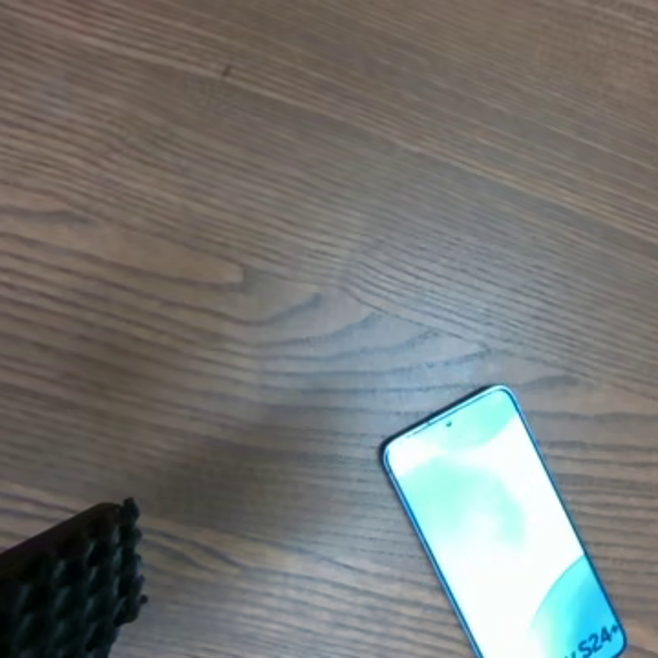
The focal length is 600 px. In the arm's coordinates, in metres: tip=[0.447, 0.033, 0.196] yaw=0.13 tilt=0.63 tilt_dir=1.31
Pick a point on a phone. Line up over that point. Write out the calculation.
Phone: pixel (461, 463)
Where the gripper would land: (307, 446)
Gap right in the image: about 0.075 m
Gap up in the image: about -0.009 m
Image right, in the arm's axes = (cos(yaw), sin(yaw)) = (cos(0.13), sin(0.13)) = (0.992, 0.130)
Image up, in the arm's axes = (-sin(yaw), cos(yaw)) = (-0.130, 0.992)
Move = gap right * image right + gap up * image up = 0.075 * (0.992, 0.130) + (-0.009) * (-0.130, 0.992) = (0.076, 0.001) m
New position = tip + move = (0.447, 0.033) + (0.076, 0.001) = (0.523, 0.034) m
Distance to move = sqrt(0.076^2 + 0.001^2) = 0.076 m
Lined up to begin with (within 0.02 m)? 0.076 >= 0.02, so no
